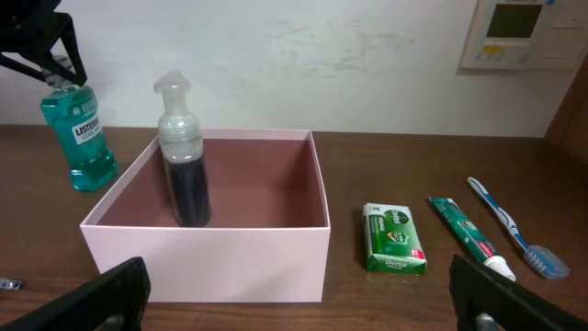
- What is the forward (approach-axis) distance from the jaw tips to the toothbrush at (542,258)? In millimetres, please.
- Around 174 mm
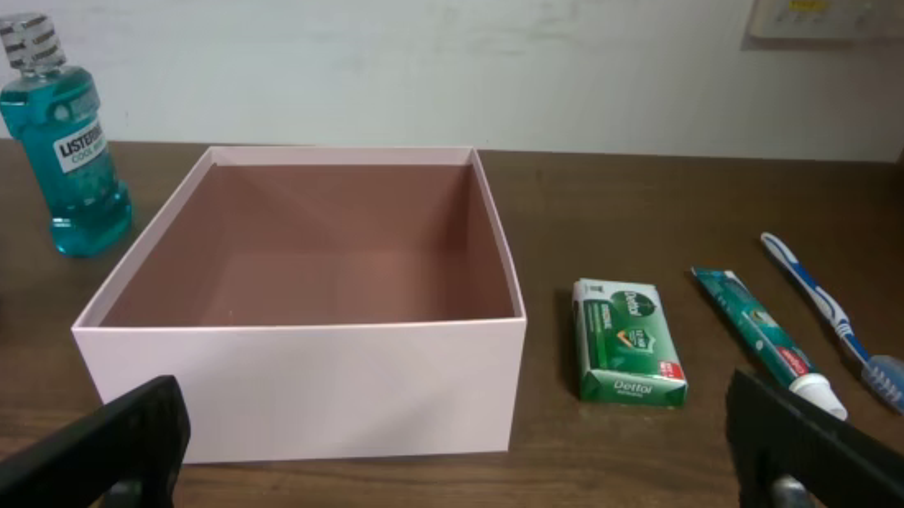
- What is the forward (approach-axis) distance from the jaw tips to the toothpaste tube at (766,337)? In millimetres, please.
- Around 200 mm
